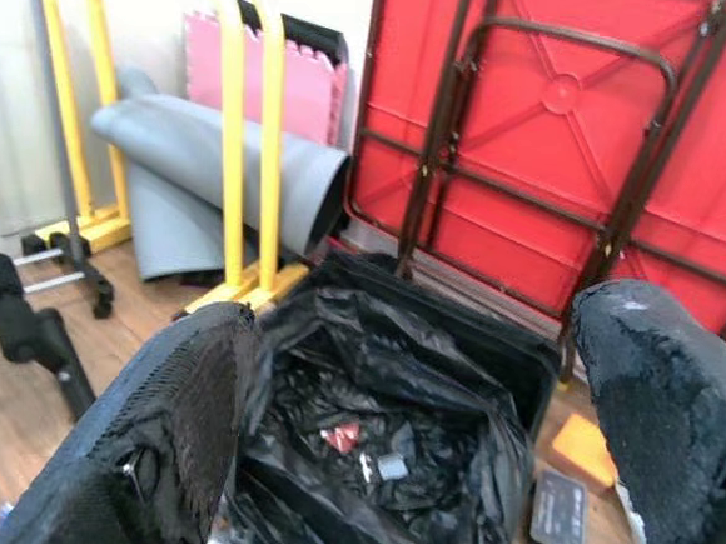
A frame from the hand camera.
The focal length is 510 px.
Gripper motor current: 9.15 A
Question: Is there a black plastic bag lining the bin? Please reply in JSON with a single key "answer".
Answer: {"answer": "yes"}

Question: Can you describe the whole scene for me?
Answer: Two worn, dark gripper fingers reach toward an open bin lined with black plastic, which has a few small scraps inside. Behind it, red panels with brown metal folding legs lean upright, next to yellow stands, a grey rolled mat and pink foam tiles. The floor looks like wood, and an orange block and a dark flat object lie on it at the right.

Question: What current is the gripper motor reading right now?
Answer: The gripper motor current reads 9.15 A.

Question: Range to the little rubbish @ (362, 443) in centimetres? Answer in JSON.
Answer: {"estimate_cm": 86.8}

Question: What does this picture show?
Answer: A robot's two dark gripper fingers are held over a bin lined with a black bag, with folded red tables and yellow stands behind it.

